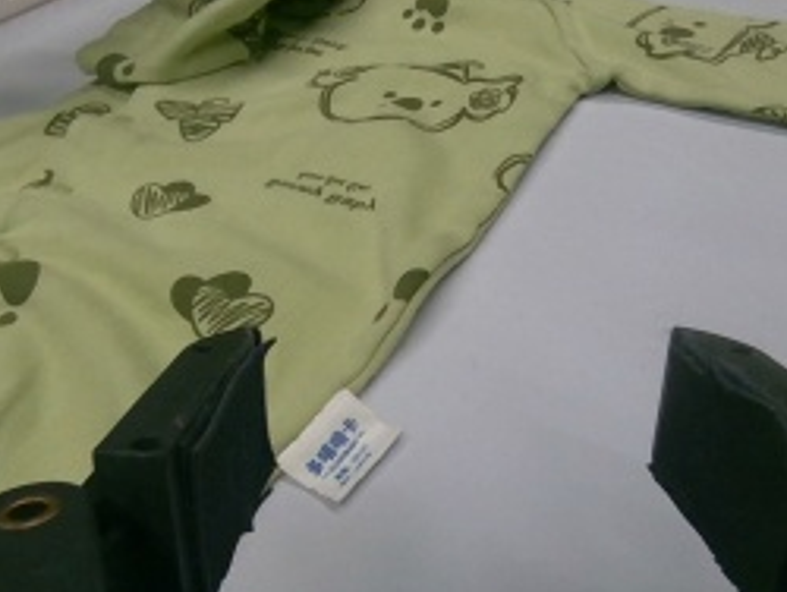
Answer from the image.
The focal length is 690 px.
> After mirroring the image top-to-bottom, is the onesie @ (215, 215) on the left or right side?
Left
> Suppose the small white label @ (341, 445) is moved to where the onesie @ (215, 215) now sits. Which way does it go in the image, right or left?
Left
